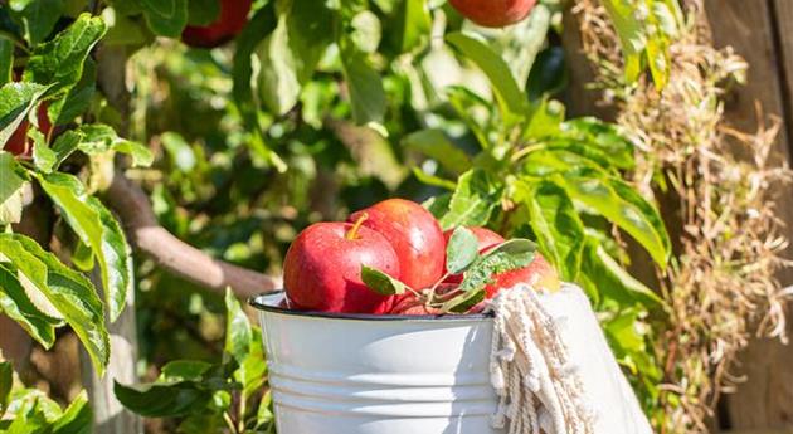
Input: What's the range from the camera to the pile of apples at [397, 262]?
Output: Depth: 132.8 cm.
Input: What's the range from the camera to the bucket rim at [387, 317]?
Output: Depth: 127.1 cm.
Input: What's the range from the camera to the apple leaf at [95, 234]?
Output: Depth: 130.8 cm.
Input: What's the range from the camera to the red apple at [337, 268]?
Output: Depth: 130.9 cm.
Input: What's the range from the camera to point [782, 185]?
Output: Depth: 178.6 cm.
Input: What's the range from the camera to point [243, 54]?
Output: Depth: 175.0 cm.
